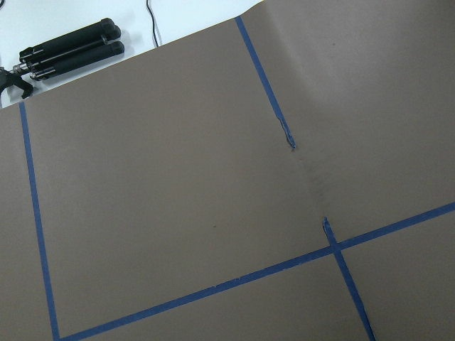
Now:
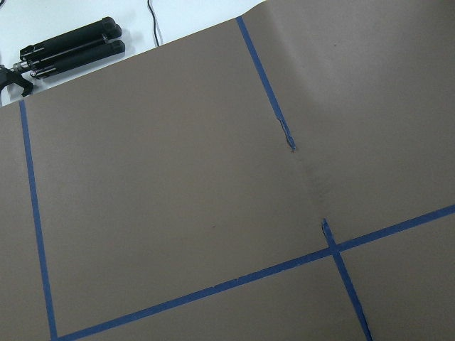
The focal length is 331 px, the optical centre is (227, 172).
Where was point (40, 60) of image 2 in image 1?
[39, 62]
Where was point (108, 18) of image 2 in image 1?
[107, 19]
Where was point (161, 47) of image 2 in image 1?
[160, 47]
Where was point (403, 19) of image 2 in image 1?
[402, 17]
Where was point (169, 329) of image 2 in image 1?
[171, 329]
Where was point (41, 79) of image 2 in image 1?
[41, 81]
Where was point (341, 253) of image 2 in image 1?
[342, 251]
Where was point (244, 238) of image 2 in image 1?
[245, 237]
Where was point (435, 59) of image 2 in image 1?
[434, 57]
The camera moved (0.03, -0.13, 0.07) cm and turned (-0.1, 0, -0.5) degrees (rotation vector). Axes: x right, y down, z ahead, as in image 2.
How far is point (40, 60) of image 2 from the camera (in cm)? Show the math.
Same point in image 1: (39, 62)
Lens distortion: small
Without the rotation = (39, 62) rotated by (0.1, 0, 0.5) degrees = (40, 60)
Parallax in x = 40 - 40 = 0 px, too small to triangulate
Estimated depth: about 67.6 cm
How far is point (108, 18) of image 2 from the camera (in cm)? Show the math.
Same point in image 1: (107, 19)
Lens distortion: small
Without the rotation = (107, 19) rotated by (0.1, 0, 0.5) degrees = (108, 17)
Parallax in y = 17 - 18 = -1 px, too small to triangulate
Estimated depth: about 65.6 cm
